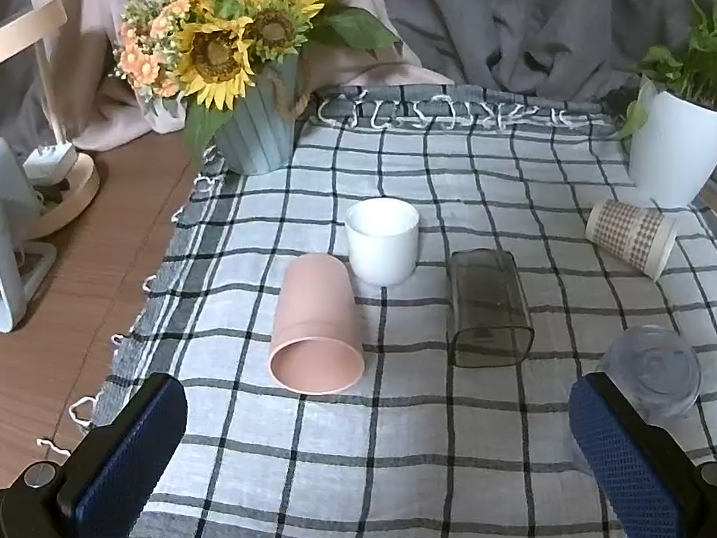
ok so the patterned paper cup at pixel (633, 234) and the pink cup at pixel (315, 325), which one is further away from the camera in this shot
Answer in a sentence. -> Between the patterned paper cup at pixel (633, 234) and the pink cup at pixel (315, 325), the greater distance from the camera belongs to the patterned paper cup.
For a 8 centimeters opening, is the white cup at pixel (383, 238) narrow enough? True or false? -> true
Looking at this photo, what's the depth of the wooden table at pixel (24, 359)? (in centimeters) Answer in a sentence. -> The wooden table at pixel (24, 359) has a depth from the camera of 38.5 centimeters.
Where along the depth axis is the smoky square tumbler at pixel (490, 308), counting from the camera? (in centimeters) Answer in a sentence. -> The smoky square tumbler at pixel (490, 308) lies at roughly 41.0 centimeters from the camera.
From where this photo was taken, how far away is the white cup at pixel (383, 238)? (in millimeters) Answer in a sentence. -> From where the picture was taken, the white cup at pixel (383, 238) is about 404 millimeters away.
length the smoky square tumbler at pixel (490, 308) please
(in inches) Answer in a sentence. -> The maximum extent of the smoky square tumbler at pixel (490, 308) is roughly 4.2 inches.
